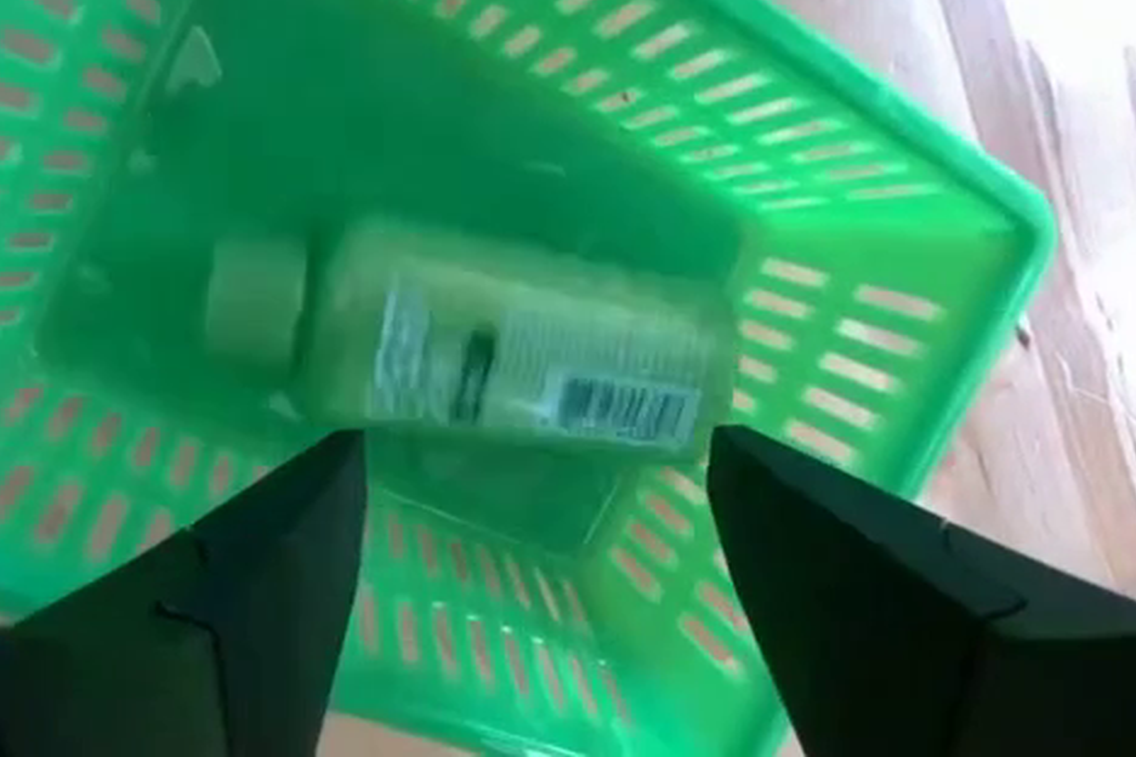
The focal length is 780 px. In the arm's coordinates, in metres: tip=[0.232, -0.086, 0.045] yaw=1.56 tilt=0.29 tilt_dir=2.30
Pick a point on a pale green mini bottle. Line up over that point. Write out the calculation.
Pale green mini bottle: pixel (486, 345)
Where the gripper would land: (507, 406)
Offset right in the picture ≈ -0.004 m
Offset up in the picture ≈ 0.011 m
Picture right, in the arm's axes = (cos(yaw), sin(yaw)) = (cos(1.56), sin(1.56)) = (0.011, 1.000)
Picture up, in the arm's axes = (-sin(yaw), cos(yaw)) = (-1.000, 0.011)
Move = offset right × picture right + offset up × picture up = -0.004 × (0.011, 1.000) + 0.011 × (-1.000, 0.011) = (-0.011, -0.004) m
Target = tip + move = (0.232, -0.086) + (-0.011, -0.004) = (0.221, -0.090) m
Distance to move = √((-0.011)² + (-0.004)²) = 0.012 m
Lined up before moving (within 0.02 m)? 0.012 < 0.02, so yes
